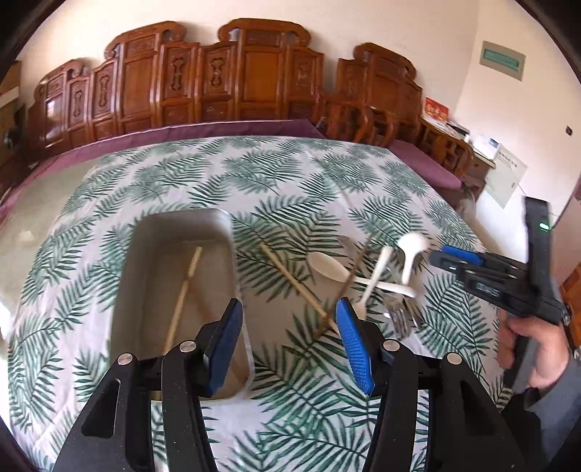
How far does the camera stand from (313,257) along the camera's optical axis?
275 mm

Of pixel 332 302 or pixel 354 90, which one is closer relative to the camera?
pixel 332 302

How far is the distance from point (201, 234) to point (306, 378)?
0.682ft

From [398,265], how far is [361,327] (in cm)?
25.3

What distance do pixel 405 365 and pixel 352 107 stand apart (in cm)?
94.8

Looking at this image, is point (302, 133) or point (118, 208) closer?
point (118, 208)

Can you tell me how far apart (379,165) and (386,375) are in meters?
0.625

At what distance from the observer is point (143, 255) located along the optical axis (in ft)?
0.752

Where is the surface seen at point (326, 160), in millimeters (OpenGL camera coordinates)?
(91, 216, -524)

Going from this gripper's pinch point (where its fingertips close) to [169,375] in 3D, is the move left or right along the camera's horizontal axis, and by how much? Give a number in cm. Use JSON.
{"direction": "left", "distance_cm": 4.0}

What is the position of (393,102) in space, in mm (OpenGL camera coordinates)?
(695, 980, -1158)

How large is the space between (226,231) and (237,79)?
3.675ft

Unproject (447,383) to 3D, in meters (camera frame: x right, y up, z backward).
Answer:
(0.054, -0.047, -0.052)

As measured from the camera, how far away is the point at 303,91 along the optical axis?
1043 mm

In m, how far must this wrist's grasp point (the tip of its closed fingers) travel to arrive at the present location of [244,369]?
0.105

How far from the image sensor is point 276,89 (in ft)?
3.297

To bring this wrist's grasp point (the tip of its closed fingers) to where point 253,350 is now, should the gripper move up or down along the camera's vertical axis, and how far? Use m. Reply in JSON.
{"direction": "down", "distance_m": 0.066}

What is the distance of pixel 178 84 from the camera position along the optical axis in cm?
84.7

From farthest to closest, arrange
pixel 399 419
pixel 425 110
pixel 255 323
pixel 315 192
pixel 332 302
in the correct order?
1. pixel 425 110
2. pixel 315 192
3. pixel 332 302
4. pixel 255 323
5. pixel 399 419

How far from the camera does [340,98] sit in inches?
33.24

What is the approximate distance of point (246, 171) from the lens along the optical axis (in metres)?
0.433

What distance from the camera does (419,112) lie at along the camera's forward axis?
122.4 centimetres

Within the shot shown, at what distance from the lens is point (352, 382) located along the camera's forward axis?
0.187 m

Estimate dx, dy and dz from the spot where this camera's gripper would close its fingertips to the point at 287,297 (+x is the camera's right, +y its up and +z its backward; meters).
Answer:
(-0.003, -0.022, -0.119)

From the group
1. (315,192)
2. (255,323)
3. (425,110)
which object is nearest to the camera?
(255,323)

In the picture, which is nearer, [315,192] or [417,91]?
[315,192]

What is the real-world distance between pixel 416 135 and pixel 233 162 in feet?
4.841
